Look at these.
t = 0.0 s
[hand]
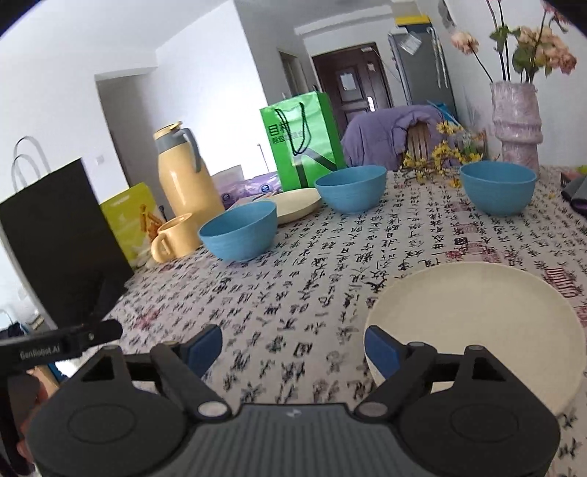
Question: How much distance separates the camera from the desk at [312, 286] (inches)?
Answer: 13.8 in.

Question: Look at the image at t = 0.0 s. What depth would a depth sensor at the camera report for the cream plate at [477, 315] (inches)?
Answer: 8.6 in.

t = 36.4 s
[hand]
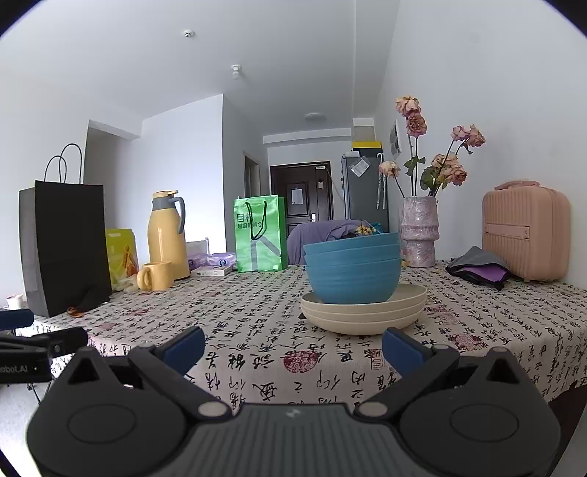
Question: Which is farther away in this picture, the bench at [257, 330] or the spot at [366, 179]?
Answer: The spot at [366, 179].

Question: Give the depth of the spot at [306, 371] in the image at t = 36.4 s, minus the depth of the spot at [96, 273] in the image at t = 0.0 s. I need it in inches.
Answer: -8.2 in.

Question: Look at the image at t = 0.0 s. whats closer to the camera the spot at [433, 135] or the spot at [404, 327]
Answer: The spot at [404, 327].

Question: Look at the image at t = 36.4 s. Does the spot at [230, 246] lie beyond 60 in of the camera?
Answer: Yes.

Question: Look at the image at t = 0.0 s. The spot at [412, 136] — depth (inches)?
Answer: 41.9 in.

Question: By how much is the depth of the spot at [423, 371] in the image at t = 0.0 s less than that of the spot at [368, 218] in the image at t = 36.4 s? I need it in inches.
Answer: 129.0 in.

